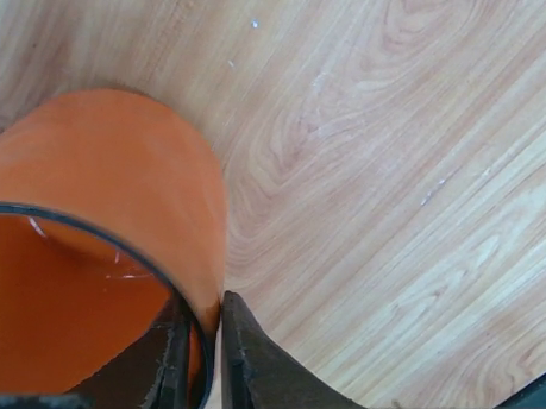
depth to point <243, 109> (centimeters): 18
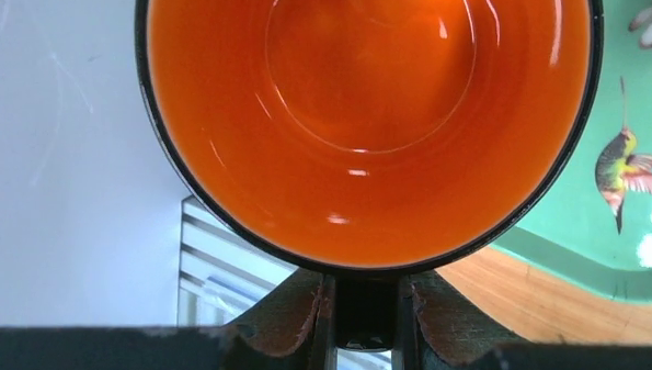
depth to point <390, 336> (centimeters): 11
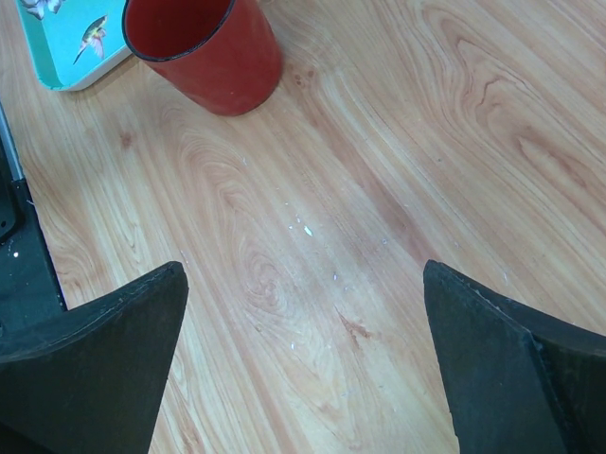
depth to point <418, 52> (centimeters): 29
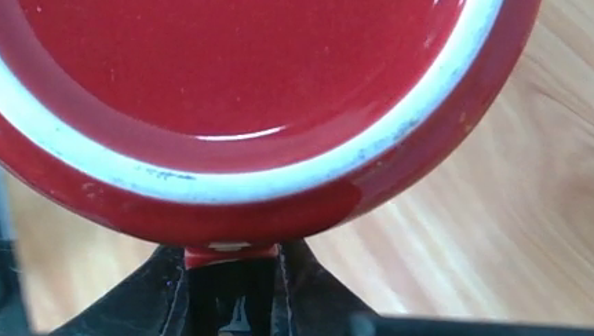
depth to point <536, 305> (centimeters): 28
